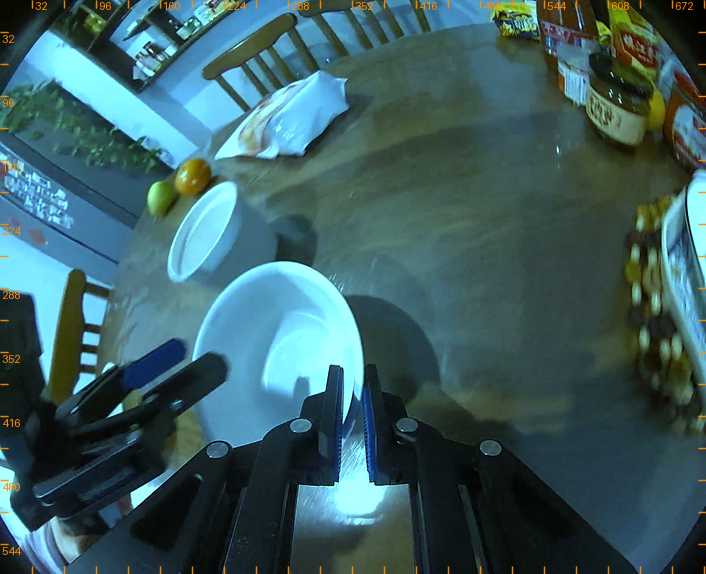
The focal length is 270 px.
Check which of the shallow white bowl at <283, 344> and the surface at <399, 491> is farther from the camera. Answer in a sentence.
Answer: From the camera's viewpoint, the farther of the shallow white bowl at <283, 344> and the surface at <399, 491> is the shallow white bowl at <283, 344>.
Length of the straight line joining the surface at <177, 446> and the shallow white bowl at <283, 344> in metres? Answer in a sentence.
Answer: Going straight from the surface at <177, 446> to the shallow white bowl at <283, 344> covers 0.182 meters.
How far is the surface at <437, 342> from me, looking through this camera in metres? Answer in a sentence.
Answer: From the lens, the surface at <437, 342> is about 0.143 meters away.
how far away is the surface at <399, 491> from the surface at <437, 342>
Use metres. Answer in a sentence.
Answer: The distance separating the surface at <437, 342> and the surface at <399, 491> is roughly 0.087 meters.
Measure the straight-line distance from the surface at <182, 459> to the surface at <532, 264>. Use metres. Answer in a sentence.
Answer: The Euclidean distance from the surface at <182, 459> to the surface at <532, 264> measures 0.333 meters.
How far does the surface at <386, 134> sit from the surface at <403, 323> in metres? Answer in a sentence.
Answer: The surface at <403, 323> and the surface at <386, 134> are 0.176 meters apart.
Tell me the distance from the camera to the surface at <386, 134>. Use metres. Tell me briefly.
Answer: The surface at <386, 134> sits 0.215 meters from the camera.
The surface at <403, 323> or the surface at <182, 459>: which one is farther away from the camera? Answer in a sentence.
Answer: As for the surface at <403, 323> and the surface at <182, 459>, the farther away is the surface at <182, 459>.
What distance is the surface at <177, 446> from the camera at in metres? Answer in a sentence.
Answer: The surface at <177, 446> lies at roughly 0.210 meters from the camera.
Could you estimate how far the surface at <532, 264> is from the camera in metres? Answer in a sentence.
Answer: The distance between the lens and the surface at <532, 264> is 0.130 meters.
